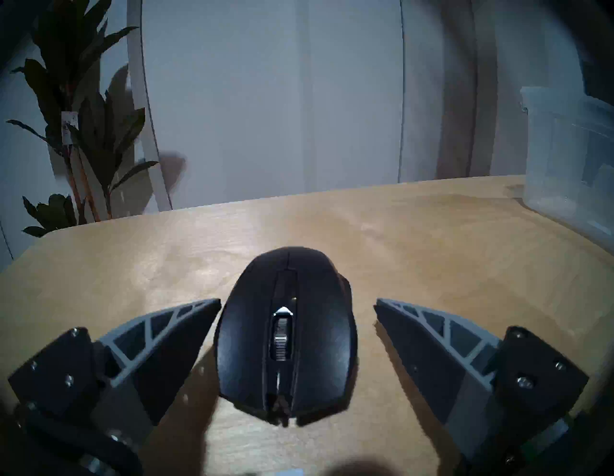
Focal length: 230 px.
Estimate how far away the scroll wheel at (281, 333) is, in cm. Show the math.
Physical size ≈ 1.6 cm
Opposite edges: (280, 360), (282, 316)
Size in the image = sqrt((282 - 280)^2 + (360 - 316)^2) = 44 px
Distance = focal length * physical size / size in the image = 230 * 1.6 / 44 = 8.4 cm
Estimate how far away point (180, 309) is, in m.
0.09
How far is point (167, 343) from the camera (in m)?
0.07
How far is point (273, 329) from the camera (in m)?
0.09
